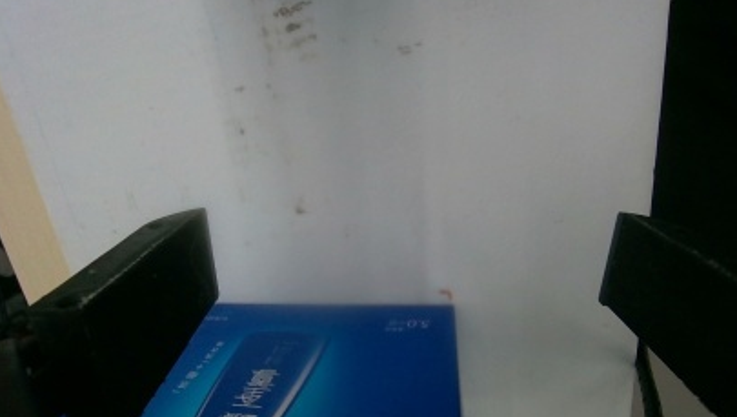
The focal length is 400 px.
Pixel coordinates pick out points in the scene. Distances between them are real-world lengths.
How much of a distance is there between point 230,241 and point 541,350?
0.28 m

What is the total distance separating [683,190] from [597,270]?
0.441 ft

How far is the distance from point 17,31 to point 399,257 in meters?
0.35

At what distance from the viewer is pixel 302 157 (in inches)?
12.04

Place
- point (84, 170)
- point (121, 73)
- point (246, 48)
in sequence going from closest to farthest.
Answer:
point (246, 48), point (121, 73), point (84, 170)

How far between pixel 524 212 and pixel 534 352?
0.12m

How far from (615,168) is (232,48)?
11.28 inches

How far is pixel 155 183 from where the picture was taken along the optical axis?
0.33m

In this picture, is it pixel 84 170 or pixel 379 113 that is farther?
pixel 84 170

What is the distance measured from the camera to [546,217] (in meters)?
0.29

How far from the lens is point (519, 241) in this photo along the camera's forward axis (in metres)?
0.30

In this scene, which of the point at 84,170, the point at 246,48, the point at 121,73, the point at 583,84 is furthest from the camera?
the point at 84,170

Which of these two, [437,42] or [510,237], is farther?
[510,237]

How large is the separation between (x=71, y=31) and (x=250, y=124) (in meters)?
0.16

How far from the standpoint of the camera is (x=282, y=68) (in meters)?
0.29

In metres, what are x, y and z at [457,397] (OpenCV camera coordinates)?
(0.052, 0.110, 0.228)

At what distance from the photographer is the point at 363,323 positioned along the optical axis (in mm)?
310

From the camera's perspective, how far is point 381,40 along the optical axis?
0.890ft

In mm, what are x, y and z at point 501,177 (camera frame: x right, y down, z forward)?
(96, -22, 286)

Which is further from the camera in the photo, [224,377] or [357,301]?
[357,301]

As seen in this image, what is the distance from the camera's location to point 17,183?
1.177 ft

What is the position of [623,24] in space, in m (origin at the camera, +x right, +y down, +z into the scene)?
(0.159, -0.115, 0.245)

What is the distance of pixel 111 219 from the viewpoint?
353mm
